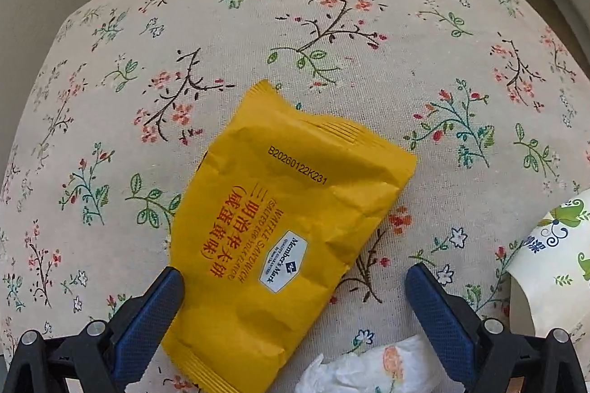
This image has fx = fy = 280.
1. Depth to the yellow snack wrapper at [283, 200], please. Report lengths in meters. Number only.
0.106
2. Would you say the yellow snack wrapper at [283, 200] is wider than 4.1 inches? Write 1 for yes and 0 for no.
0
